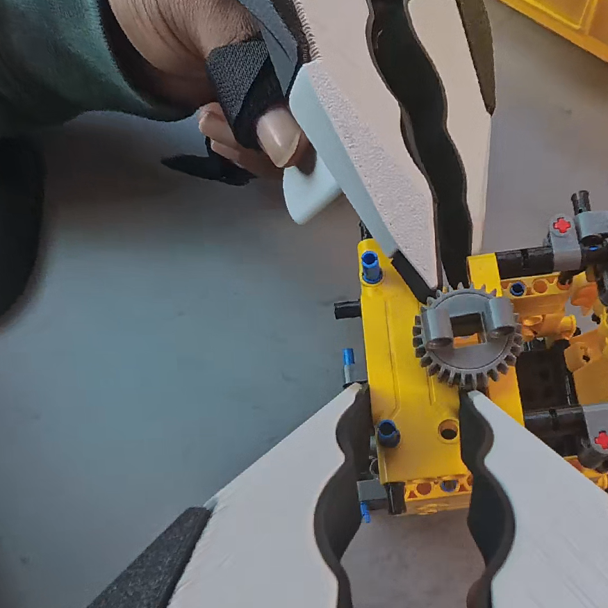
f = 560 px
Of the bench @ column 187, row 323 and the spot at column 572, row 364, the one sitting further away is the bench @ column 187, row 323.
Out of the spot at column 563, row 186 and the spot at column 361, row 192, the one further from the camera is the spot at column 563, row 186.
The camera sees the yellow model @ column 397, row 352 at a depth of 154 mm.
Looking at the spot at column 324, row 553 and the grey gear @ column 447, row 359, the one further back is the grey gear @ column 447, row 359.
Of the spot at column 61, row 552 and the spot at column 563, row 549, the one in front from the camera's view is the spot at column 563, row 549.
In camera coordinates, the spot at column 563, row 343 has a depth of 165 mm.
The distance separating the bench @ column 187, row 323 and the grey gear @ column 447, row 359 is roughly 175 mm.
